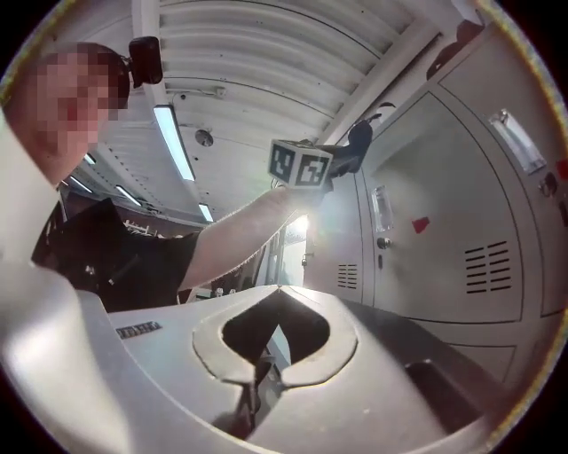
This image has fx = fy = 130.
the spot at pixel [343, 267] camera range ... 34 centimeters.
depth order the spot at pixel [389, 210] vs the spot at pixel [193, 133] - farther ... The spot at pixel [193, 133].
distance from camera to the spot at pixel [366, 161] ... 32 centimeters.
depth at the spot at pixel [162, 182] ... 231 centimeters.
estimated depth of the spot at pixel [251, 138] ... 147 centimeters.
